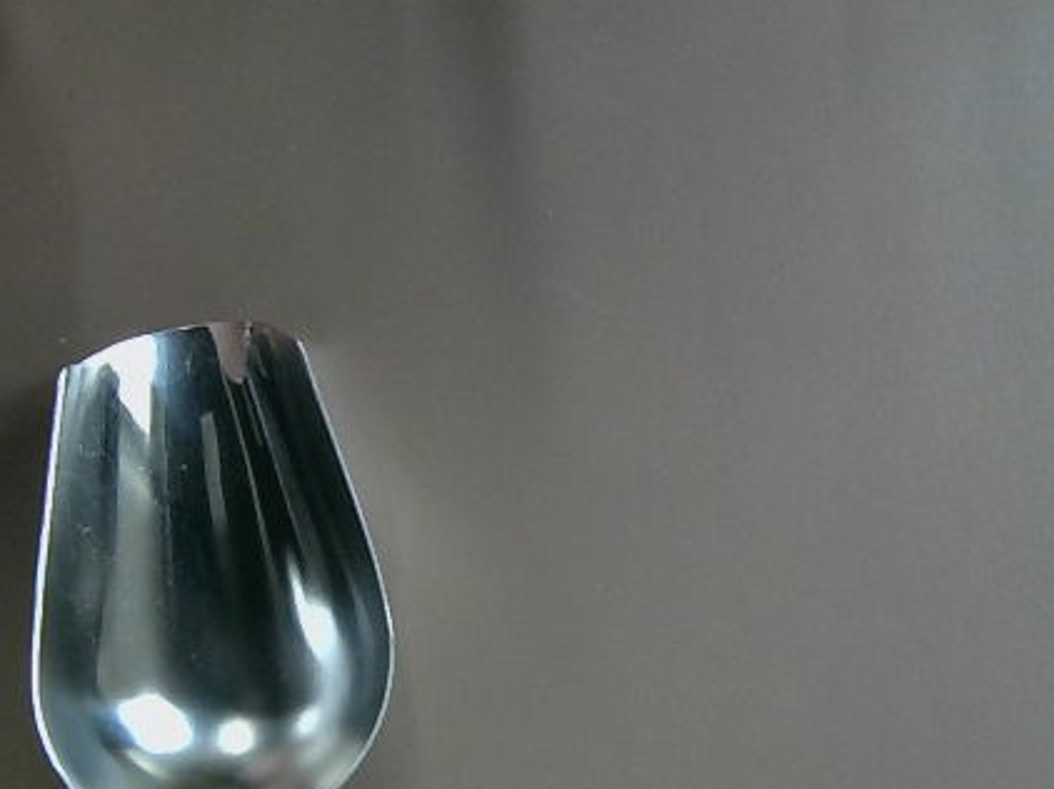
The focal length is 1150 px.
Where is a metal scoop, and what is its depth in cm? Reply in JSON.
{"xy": [211, 672], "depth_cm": 32.0}
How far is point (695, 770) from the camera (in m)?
0.353
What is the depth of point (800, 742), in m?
0.354
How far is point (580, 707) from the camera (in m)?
0.352
